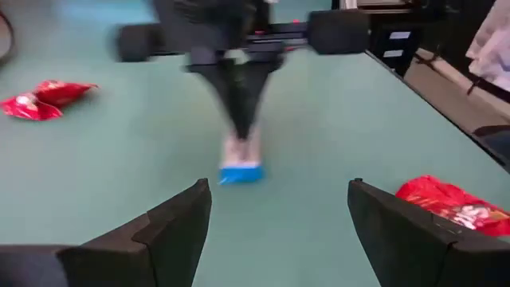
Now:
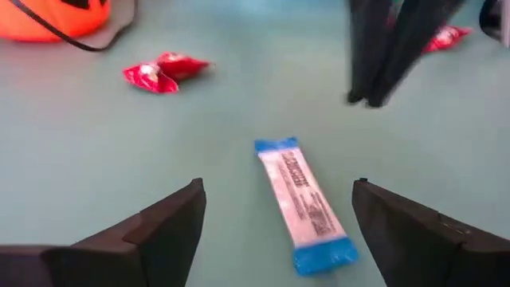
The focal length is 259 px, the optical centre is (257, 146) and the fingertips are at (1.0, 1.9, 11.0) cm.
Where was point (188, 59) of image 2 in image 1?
[70, 84]
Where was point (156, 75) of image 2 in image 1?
[34, 104]
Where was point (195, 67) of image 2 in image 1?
[78, 91]
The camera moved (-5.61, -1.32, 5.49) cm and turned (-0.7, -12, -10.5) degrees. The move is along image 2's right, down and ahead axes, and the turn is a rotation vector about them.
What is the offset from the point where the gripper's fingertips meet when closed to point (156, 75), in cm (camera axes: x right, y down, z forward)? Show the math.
In image 1: (34, 104)
Lens distortion: small
With the camera's turn undone = (34, 104) rotated by (0.7, 12, 10.5) degrees = (124, 76)
Parallax in x = 124 - 156 = -32 px
Pixels from centre = 124 - 257 = -133 px
Depth = (focal length * move right - pixels from centre * move ahead) / parallax = (259 * (-5.61) - (-133) * 5.49) / (-32) = (-1452.99 - (-730.17)) / (-32) = -722.82 / (-32) = 22.6 cm
Right of the camera = (x - centre x) * depth / focal length = (156 - 257) * 22.6 / 259 = -8.8 cm
Down from the camera = (y - centre y) * depth / focal length = (75 - 146) * 22.6 / 259 = -6.2 cm
Offset = (right, down, depth) - fingertips = (-8.8, -6.2, 22.6) - (1.0, 1.9, 11.0) = (-9.8, -8.1, 11.6) cm
If I closed now, would that point be between the fingertips? no
